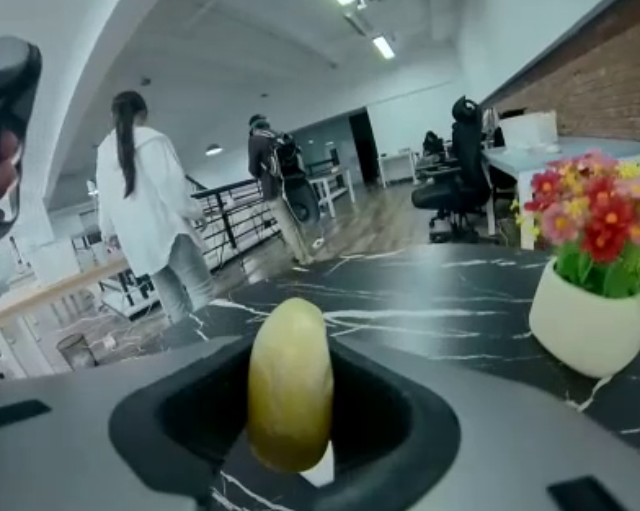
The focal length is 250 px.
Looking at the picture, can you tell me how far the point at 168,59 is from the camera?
258.0 cm

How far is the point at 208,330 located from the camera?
0.416 meters

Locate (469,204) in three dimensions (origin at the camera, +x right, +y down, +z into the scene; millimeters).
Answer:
(1100, -339, 1658)

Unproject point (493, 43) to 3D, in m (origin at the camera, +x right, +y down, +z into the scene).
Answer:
(2.123, -2.338, 1.936)

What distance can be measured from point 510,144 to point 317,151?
4.457 meters

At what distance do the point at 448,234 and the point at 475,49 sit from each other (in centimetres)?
320.5

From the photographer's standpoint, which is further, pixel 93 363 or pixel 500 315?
pixel 93 363

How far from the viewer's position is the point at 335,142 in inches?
205.23

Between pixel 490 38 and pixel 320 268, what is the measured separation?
3.551 meters

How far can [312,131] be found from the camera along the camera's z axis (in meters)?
5.174

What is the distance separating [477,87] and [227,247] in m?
5.049

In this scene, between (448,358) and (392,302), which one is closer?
(448,358)

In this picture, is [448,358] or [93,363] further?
[93,363]

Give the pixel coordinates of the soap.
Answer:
[288, 381]

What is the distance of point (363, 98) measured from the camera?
15.832ft

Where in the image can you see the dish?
(322,457)

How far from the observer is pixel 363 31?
9.166 ft

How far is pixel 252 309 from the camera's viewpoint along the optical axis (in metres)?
0.462

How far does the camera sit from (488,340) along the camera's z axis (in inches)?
10.31
